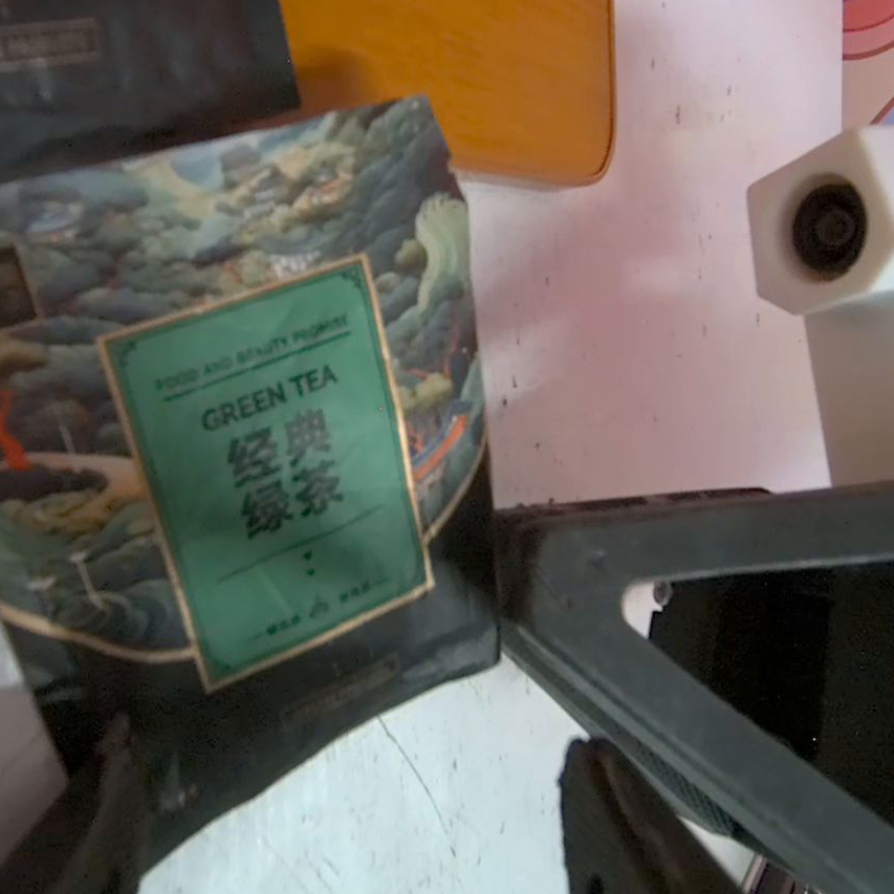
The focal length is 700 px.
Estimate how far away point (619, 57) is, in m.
0.211
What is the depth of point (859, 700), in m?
0.112
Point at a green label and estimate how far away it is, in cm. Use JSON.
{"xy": [255, 384], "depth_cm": 9.1}
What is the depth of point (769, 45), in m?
0.332
